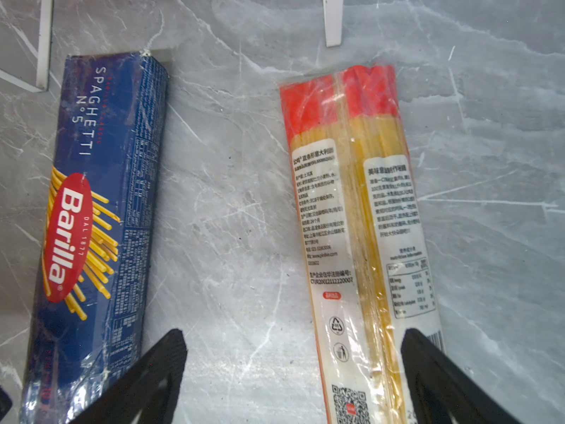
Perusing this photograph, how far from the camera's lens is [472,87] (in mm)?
171

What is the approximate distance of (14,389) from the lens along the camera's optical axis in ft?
0.743

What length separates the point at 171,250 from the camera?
0.678 ft

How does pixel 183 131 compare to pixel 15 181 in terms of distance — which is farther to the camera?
pixel 15 181

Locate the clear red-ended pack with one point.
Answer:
(362, 220)

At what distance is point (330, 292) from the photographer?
154 mm

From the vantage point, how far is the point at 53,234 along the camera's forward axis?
18.0 cm

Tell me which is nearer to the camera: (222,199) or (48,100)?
(222,199)

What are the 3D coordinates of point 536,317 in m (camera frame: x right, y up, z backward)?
(0.172, -0.067, -0.152)

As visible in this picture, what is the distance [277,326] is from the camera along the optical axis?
18.5 cm

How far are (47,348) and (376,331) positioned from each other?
21.8cm

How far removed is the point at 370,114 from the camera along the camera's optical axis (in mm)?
155

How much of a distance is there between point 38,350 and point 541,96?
393 millimetres

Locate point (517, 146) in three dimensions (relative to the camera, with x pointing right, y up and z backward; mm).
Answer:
(172, 45, -162)

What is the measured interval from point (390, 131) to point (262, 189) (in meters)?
0.103

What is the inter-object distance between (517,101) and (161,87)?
0.281 m

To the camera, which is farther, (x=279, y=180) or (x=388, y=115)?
(x=279, y=180)

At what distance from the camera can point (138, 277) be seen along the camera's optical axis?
192 mm
